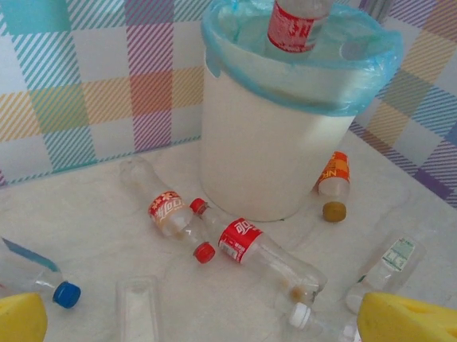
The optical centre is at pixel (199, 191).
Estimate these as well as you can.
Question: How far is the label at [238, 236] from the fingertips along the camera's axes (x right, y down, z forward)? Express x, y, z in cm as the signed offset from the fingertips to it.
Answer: (5.9, 3.3, 38.5)

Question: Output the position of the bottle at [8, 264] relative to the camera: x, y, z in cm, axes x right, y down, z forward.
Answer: (-26.0, 9.9, 42.2)

